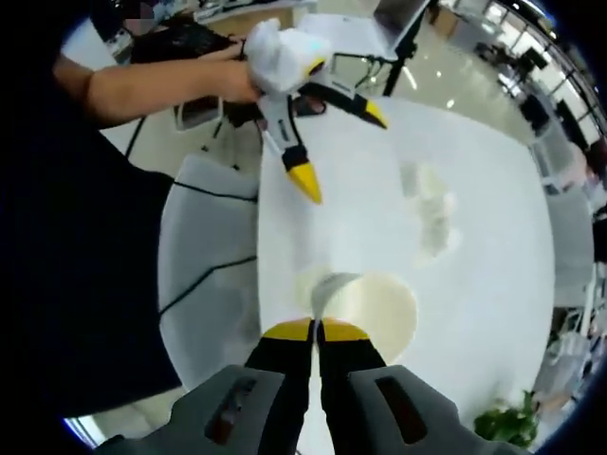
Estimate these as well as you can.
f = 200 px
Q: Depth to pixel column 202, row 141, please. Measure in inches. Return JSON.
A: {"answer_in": 48.3}
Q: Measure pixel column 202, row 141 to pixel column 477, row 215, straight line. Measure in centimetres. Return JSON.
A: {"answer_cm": 163.1}
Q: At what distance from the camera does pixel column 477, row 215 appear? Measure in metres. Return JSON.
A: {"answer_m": 0.401}
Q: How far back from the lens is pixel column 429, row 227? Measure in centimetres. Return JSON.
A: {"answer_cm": 37.1}
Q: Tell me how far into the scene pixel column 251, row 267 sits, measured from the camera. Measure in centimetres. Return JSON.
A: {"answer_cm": 39.0}
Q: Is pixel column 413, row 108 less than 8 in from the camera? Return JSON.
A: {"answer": false}
